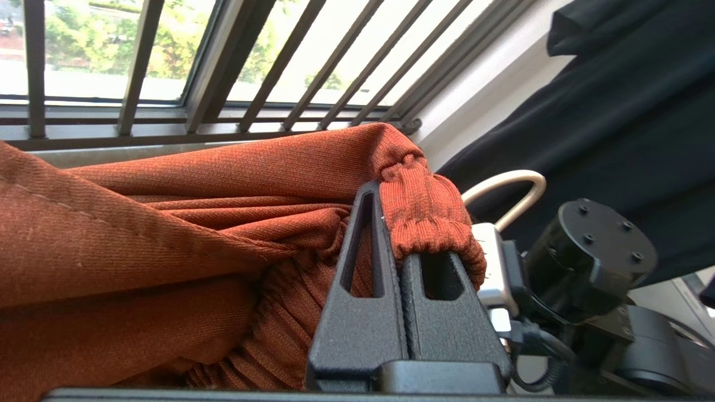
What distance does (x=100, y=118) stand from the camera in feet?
2.288

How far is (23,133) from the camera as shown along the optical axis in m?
0.615

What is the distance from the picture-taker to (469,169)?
689 millimetres

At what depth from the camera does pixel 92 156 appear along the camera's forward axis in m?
0.704

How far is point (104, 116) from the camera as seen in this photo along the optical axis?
0.702 m
